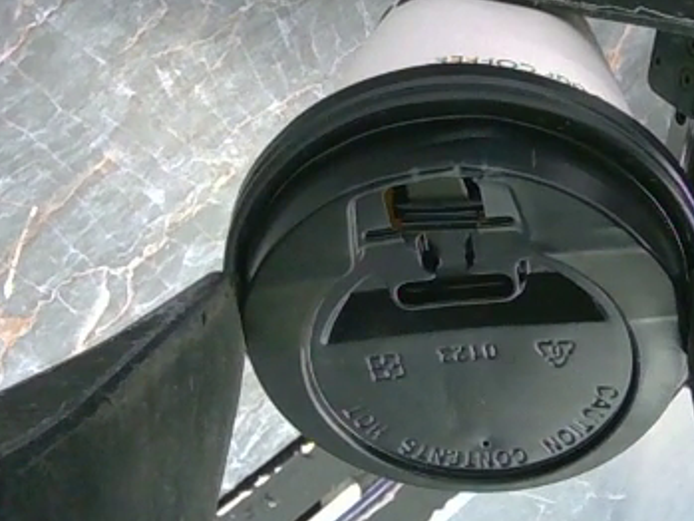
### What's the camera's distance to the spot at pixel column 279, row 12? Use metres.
0.314 m.

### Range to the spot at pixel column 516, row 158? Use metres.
0.130 m.

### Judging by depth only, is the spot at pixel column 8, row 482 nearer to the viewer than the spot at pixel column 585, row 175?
Yep.

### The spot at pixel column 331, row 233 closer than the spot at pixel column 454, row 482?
Yep.

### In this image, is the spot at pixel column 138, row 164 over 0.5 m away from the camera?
Nope.

